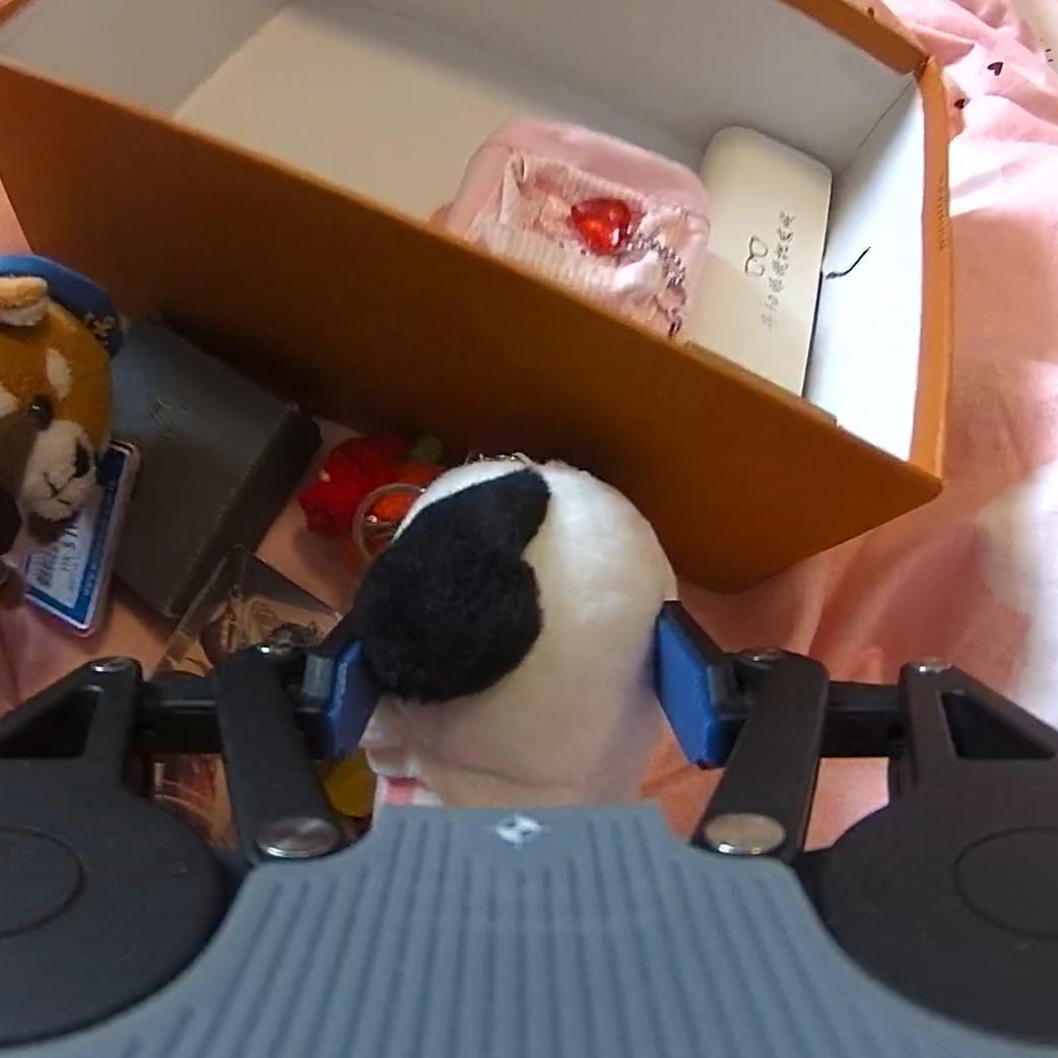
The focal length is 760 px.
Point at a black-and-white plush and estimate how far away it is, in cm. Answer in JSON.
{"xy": [525, 604], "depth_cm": 12.2}
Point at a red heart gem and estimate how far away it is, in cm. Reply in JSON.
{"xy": [601, 222], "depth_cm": 25.0}
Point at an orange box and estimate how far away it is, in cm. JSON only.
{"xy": [494, 401], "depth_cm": 20.5}
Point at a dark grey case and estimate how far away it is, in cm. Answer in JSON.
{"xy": [200, 451], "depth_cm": 21.1}
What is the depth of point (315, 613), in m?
0.20
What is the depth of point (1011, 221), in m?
0.29
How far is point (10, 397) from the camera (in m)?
0.14
